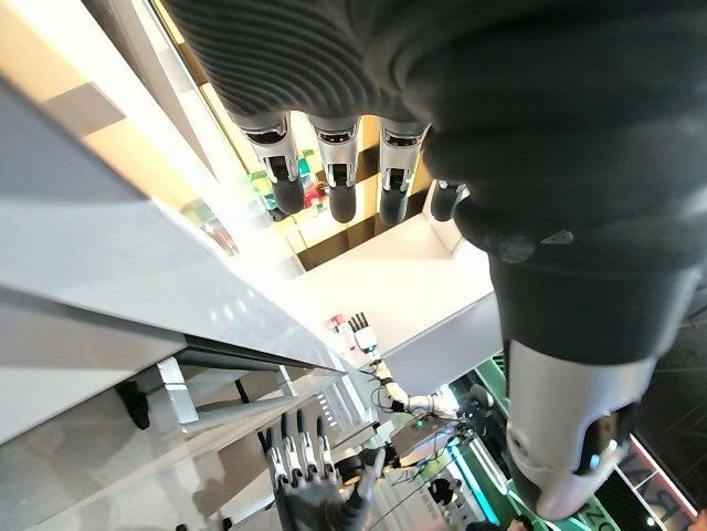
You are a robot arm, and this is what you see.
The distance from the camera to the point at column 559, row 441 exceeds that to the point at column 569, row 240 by 4cm.
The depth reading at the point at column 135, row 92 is 11cm.
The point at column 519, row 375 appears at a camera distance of 9cm.
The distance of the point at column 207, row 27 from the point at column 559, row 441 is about 13cm.
